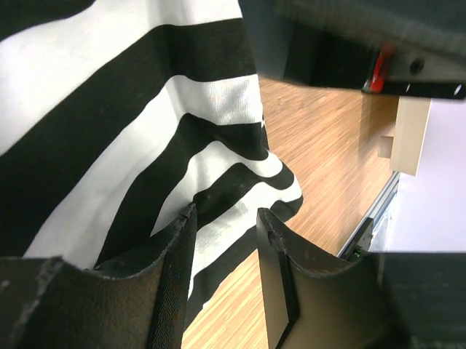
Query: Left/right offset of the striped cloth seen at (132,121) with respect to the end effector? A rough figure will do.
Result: Looks like 37 mm to the left.
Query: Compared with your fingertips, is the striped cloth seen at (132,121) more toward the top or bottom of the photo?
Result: The striped cloth seen at (132,121) is closer to the top edge than the fingertips.
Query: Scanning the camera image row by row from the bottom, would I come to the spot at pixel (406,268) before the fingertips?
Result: Yes.
